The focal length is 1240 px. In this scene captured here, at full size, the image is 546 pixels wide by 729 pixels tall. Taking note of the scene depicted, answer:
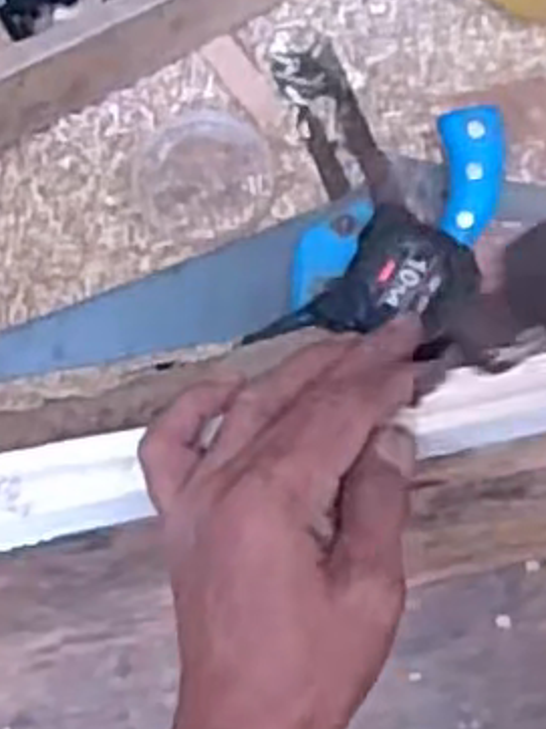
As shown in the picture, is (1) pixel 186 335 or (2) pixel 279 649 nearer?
(2) pixel 279 649

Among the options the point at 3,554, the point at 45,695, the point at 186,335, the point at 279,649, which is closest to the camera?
the point at 279,649

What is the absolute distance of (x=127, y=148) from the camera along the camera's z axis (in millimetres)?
820

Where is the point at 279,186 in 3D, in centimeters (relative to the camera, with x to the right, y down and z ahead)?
(0.4, -11.6, 80.3)

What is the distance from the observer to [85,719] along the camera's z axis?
0.704m

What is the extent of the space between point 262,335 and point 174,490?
0.994 feet

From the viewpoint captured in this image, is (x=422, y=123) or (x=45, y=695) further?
(x=422, y=123)

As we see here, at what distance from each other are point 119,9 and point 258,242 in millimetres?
170

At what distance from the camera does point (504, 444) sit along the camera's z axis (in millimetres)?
527

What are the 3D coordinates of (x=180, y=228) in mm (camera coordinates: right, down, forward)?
(-60, -88, 802)

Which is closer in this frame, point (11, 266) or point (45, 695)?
point (45, 695)

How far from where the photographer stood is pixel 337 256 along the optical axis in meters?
0.763

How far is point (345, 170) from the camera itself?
80.5 cm

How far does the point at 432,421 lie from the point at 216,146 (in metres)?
0.373

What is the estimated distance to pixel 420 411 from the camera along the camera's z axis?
19.30 inches

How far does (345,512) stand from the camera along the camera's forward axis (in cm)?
45.1

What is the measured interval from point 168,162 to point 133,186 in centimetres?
2.8

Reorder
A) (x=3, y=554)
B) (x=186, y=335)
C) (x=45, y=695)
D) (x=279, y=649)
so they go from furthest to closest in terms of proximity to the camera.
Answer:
(x=186, y=335), (x=45, y=695), (x=3, y=554), (x=279, y=649)

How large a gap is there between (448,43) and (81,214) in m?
0.275

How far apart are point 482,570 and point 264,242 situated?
0.242 meters

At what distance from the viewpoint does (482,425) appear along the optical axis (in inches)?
20.15

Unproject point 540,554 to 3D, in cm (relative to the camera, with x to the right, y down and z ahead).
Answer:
(14.7, 10.3, 68.8)

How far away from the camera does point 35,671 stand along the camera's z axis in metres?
0.711
